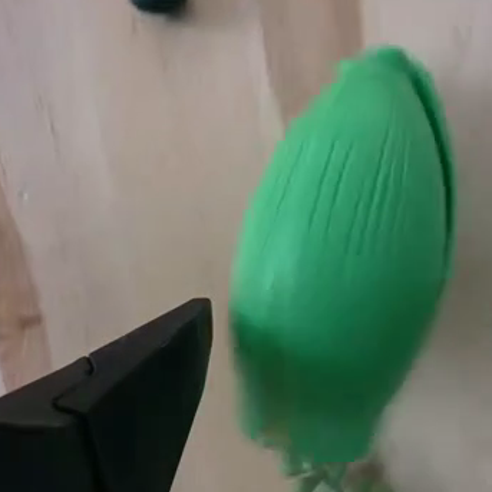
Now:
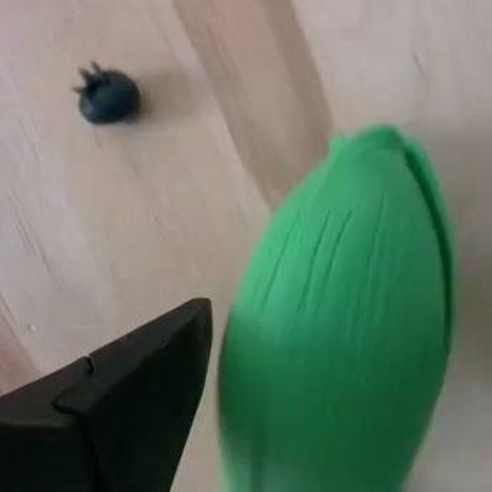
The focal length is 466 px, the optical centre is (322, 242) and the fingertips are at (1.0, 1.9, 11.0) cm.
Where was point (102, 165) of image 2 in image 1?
[132, 53]
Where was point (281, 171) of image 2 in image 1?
[303, 98]
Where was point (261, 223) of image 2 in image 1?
[273, 145]
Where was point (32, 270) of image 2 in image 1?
[38, 138]
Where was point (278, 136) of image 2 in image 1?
[309, 65]
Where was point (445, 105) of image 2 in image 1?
[473, 71]
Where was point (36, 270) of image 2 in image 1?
[42, 139]
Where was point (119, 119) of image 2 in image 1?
[163, 11]
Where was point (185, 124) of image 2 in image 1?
[224, 33]
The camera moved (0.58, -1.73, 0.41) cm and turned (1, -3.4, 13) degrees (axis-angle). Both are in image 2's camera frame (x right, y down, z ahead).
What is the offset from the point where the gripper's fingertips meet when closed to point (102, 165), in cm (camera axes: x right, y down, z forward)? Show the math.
In image 1: (132, 53)
Lens distortion: small
Without the rotation = (132, 53) rotated by (-1, 3.4, -13) degrees = (129, 110)
Parallax in y = 110 − 165 = -55 px
Pixels from centre = 110 − 242 = -132 px
Depth = (focal length × move down − pixels from centre × move ahead) ÷ parallax = (466 × (-1.73) − (-132) × 0.41) ÷ (-55) = (-806.18 − (-54.12)) ÷ (-55) = -752.06 ÷ (-55) = 13.7 cm
Right of the camera = (x − centre x) × depth ÷ focal length = (102 − 322) × 13.7 ÷ 466 = -6.5 cm
Down from the camera = (y − centre y) × depth ÷ focal length = (165 − 242) × 13.7 ÷ 466 = -2.3 cm
From the fingertips = (right, down, depth) − fingertips = (-6.5, -2.3, 13.7) − (1.0, 1.9, 11.0) = (-7.5, -4.2, 2.7) cm
Would the fingertips close on that exact spot? no
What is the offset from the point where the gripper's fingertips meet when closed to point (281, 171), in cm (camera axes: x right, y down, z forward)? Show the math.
In image 1: (303, 98)
Lens distortion: small
Without the rotation = (303, 98) rotated by (-1, 3.4, -13) degrees = (300, 112)
Parallax in y = 112 − 171 = -59 px
Pixels from centre = 112 − 242 = -130 px
Depth = (focal length × move down − pixels from centre × move ahead) ÷ parallax = (466 × (-1.73) − (-130) × 0.41) ÷ (-59) = (-806.18 − (-53.3)) ÷ (-59) = -752.88 ÷ (-59) = 12.8 cm
Right of the camera = (x − centre x) × depth ÷ focal length = (281 − 322) × 12.8 ÷ 466 = -1.1 cm
Down from the camera = (y − centre y) × depth ÷ focal length = (171 − 242) × 12.8 ÷ 466 = -2.0 cm
From the fingertips = (right, down, depth) − fingertips = (-1.1, -2.0, 12.8) − (1.0, 1.9, 11.0) = (-2.1, -3.9, 1.8) cm
Would the fingertips close on that exact spot? no
